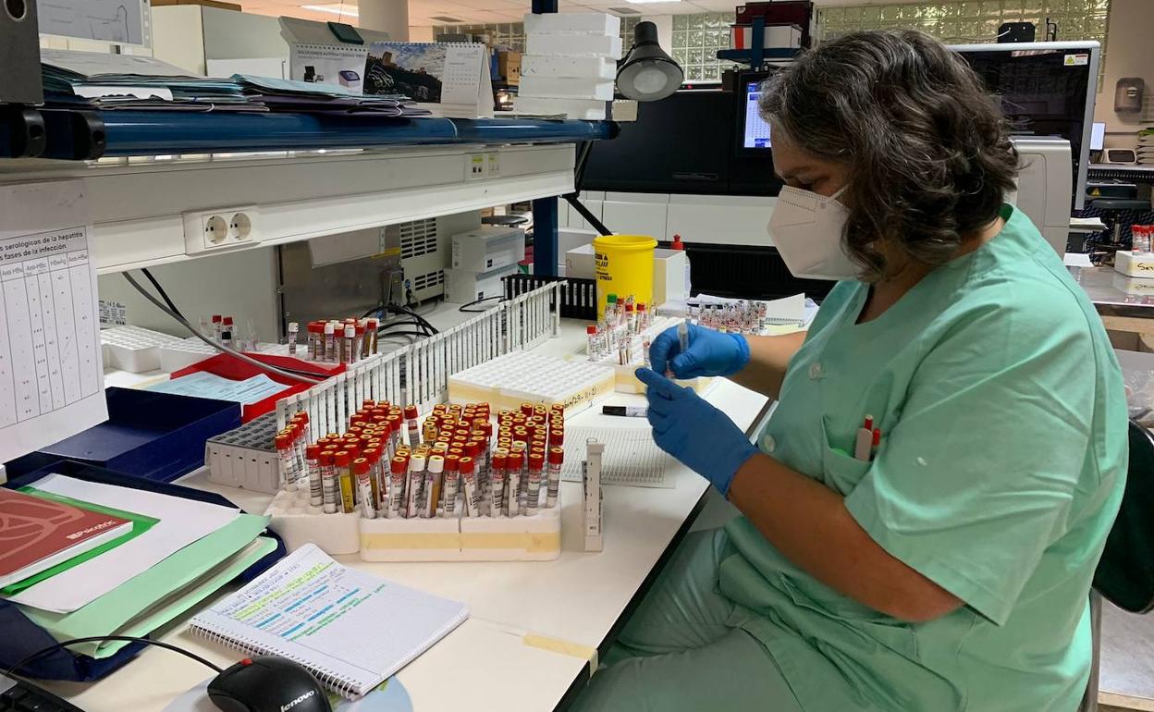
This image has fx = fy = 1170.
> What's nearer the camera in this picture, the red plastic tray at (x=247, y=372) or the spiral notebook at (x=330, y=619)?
spiral notebook
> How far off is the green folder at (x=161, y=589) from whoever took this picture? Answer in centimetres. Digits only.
100.5
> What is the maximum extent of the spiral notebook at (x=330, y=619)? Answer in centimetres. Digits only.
23.1
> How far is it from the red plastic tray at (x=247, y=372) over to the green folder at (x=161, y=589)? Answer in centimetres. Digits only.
52.1
